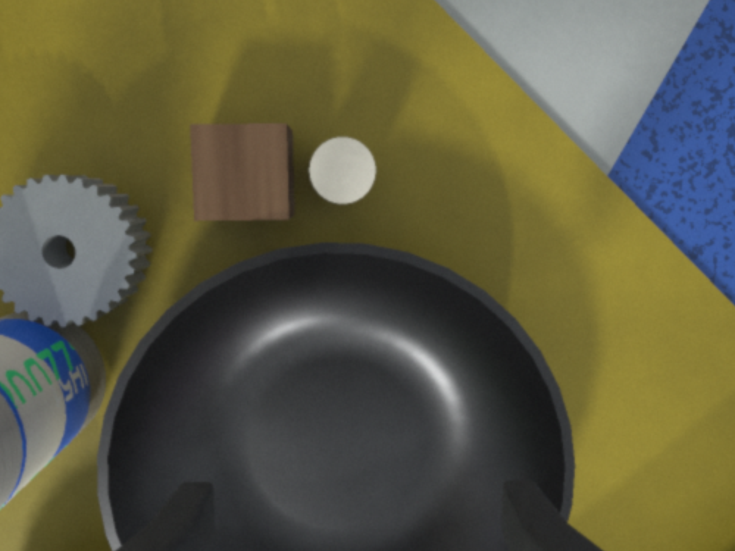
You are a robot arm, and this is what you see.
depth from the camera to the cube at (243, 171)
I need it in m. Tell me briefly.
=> The cube at (243, 171) appears at a camera distance of 0.19m.
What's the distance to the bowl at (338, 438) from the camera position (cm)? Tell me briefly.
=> The bowl at (338, 438) appears at a camera distance of 23cm.
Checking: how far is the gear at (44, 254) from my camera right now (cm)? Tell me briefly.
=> The camera is separated from the gear at (44, 254) by 21cm.
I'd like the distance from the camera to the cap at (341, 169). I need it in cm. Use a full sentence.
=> In this image, the depth of the cap at (341, 169) is roughly 19cm.
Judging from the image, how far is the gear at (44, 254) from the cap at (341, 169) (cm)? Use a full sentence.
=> As the crow flies, the gear at (44, 254) to the cap at (341, 169) is 9cm.
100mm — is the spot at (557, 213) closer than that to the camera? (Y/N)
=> N
